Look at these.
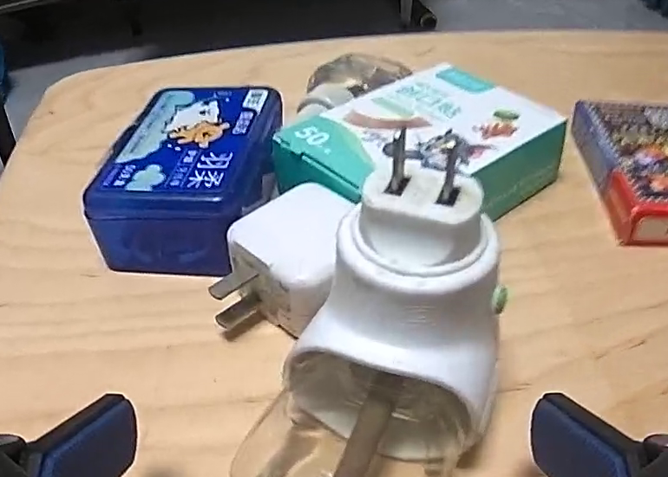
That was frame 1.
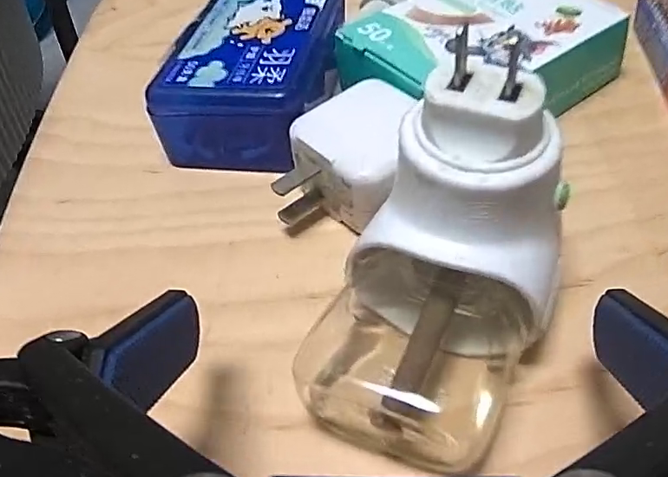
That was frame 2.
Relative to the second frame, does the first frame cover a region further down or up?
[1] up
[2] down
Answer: [1] up
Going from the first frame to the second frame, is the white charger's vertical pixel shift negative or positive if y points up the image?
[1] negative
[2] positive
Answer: [2] positive
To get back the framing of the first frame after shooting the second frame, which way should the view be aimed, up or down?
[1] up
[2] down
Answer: [1] up
